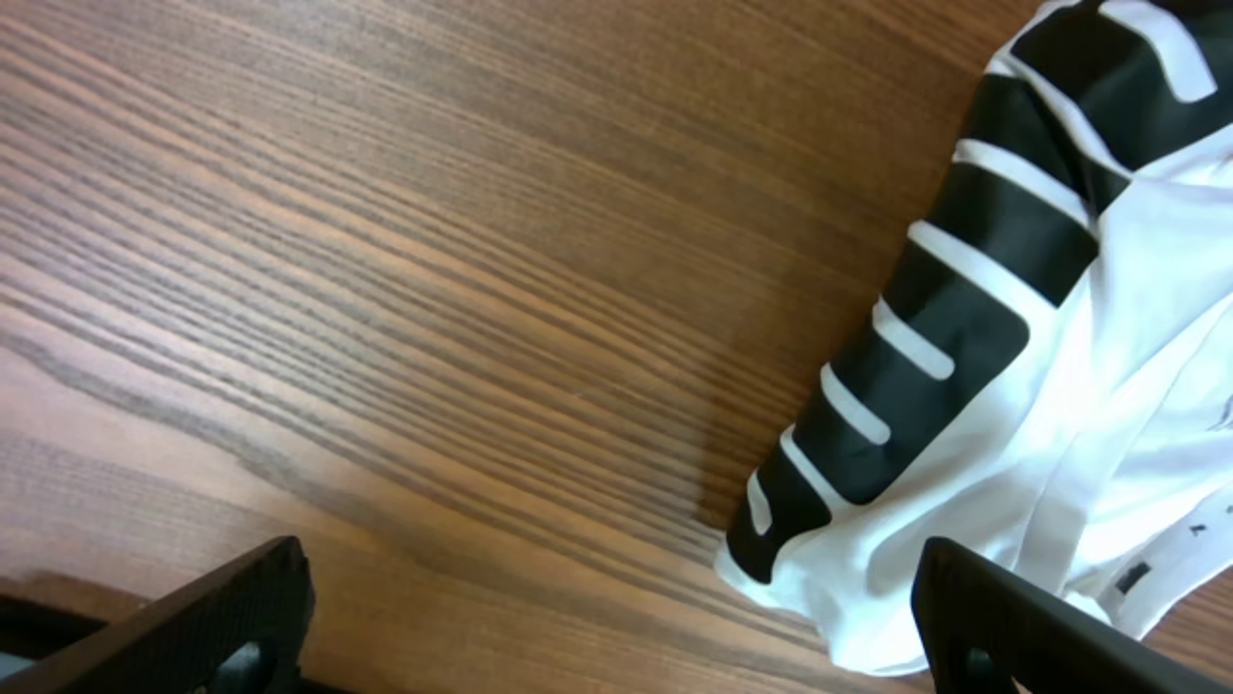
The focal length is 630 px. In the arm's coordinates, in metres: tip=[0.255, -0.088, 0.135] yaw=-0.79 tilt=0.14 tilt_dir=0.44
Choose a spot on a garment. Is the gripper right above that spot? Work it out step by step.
Garment: pixel (1012, 427)
Where the gripper would land: (597, 313)
Offset right in the image ~ 0.127 m
Offset up in the image ~ -0.020 m
Image right, in the arm's axes = (cos(yaw), sin(yaw)) = (cos(-0.79), sin(-0.79)) = (0.704, -0.710)
Image up, in the arm's axes = (-sin(yaw), cos(yaw)) = (0.710, 0.704)
Move = offset right * image right + offset up * image up = 0.127 * (0.704, -0.710) + (-0.020) * (0.710, 0.704) = (0.075, -0.104) m
New position = tip + move = (0.255, -0.088) + (0.075, -0.104) = (0.330, -0.192) m
Length of the move = sqrt(0.075**2 + (-0.104)**2) = 0.128 m
Lined up (within 0.02 m)? 0.128 >= 0.02, so no
